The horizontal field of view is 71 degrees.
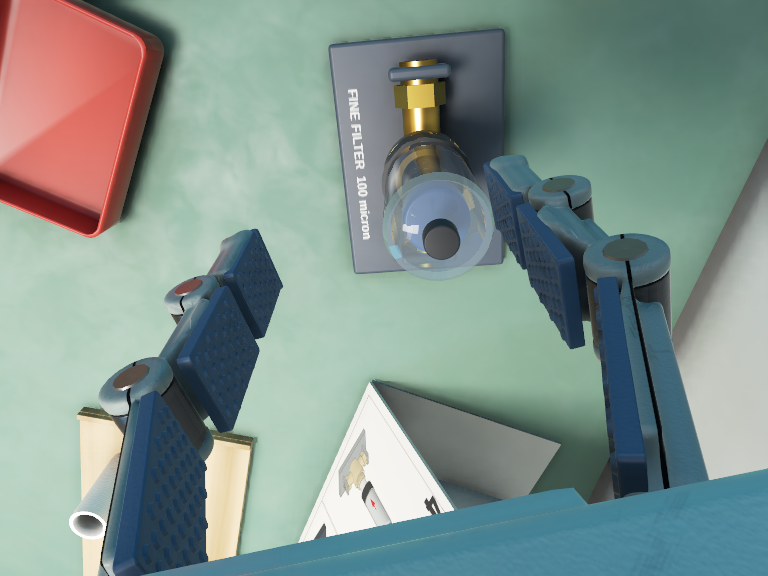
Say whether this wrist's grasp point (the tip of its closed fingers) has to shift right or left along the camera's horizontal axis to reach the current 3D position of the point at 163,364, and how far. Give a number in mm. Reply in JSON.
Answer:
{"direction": "left", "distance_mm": 48}

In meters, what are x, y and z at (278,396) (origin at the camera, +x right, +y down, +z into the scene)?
(-0.097, 0.100, 0.491)

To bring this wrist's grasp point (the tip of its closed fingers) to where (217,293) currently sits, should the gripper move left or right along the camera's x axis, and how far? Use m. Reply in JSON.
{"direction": "left", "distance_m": 0.044}

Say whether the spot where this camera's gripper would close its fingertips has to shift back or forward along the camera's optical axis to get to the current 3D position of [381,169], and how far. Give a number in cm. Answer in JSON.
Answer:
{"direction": "forward", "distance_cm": 22.5}

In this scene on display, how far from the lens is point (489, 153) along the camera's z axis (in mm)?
389

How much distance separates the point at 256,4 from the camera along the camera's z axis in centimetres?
36.2

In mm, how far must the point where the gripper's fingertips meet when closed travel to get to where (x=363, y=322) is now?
291

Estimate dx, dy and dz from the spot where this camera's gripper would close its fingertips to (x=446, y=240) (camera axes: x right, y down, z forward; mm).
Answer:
(29, -8, 58)

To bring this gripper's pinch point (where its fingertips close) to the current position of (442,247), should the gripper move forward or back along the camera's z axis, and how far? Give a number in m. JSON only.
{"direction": "forward", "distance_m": 0.059}

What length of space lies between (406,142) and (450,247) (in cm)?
11.7

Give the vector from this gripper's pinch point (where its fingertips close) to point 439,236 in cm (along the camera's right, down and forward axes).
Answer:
(2.5, -1.0, 5.7)

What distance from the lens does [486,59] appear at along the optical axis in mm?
363

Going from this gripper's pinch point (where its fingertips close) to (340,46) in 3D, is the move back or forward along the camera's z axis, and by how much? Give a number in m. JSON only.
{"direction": "forward", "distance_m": 0.192}

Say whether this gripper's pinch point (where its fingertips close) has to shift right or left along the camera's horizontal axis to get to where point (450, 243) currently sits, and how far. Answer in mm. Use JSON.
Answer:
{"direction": "right", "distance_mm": 30}

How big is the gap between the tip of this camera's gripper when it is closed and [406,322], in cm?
29.1

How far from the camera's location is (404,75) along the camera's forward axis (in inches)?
13.30

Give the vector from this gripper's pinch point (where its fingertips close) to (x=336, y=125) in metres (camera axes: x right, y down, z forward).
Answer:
(-0.033, -0.107, 0.222)

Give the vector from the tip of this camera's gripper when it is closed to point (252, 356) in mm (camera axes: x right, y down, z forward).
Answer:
(-36, 32, -15)
